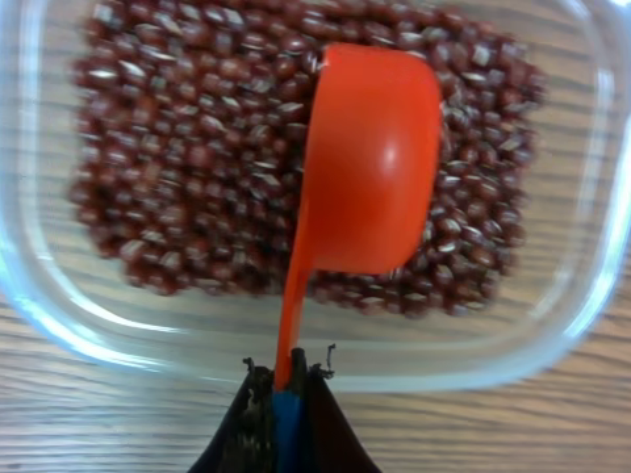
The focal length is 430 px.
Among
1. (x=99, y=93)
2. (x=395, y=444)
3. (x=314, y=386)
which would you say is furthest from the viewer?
(x=395, y=444)

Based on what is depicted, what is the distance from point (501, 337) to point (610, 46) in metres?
0.13

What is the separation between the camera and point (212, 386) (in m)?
0.18

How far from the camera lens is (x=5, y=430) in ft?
0.55

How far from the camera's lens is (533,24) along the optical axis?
175 millimetres

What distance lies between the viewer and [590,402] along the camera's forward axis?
21.3cm

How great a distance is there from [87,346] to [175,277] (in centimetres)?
5.3

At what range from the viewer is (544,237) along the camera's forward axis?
0.632ft

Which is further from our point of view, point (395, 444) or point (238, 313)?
point (395, 444)

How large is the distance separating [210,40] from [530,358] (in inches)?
7.53

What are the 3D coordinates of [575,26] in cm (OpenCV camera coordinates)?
(10.7, -8.6, 17.9)

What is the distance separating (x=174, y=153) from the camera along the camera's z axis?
139 millimetres

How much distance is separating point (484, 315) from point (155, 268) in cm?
14.2

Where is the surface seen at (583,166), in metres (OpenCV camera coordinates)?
(0.116, -0.031, 0.190)

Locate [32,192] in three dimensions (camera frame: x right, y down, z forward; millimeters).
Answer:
(-105, -16, 153)

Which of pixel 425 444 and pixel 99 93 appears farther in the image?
pixel 425 444

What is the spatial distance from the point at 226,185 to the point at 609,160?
0.548ft

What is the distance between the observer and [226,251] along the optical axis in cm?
14.8

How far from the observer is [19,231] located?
0.508ft

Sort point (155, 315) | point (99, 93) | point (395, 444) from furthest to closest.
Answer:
point (395, 444)
point (155, 315)
point (99, 93)

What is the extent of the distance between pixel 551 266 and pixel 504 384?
0.193 ft

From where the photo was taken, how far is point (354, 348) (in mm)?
186

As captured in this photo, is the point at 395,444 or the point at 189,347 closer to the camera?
the point at 189,347
